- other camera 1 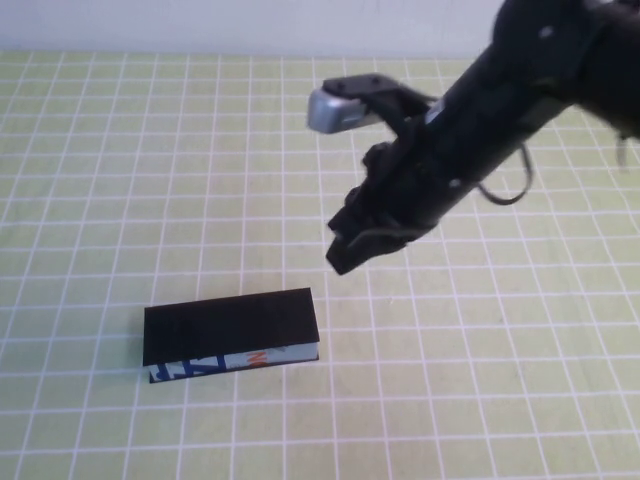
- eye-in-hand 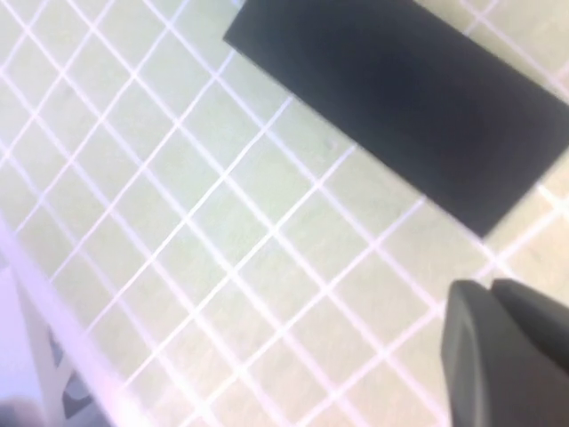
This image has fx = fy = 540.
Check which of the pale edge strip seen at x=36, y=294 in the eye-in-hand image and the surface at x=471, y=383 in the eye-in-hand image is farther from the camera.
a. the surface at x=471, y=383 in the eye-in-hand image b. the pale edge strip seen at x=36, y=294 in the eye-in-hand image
b.
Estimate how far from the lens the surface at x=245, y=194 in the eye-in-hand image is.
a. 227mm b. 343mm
b.
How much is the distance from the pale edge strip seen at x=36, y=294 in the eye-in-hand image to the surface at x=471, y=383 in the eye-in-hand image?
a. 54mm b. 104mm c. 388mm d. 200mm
c.
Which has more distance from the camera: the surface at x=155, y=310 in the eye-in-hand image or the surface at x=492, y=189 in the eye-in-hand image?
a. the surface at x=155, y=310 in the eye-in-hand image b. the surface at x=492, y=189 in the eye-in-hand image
a.
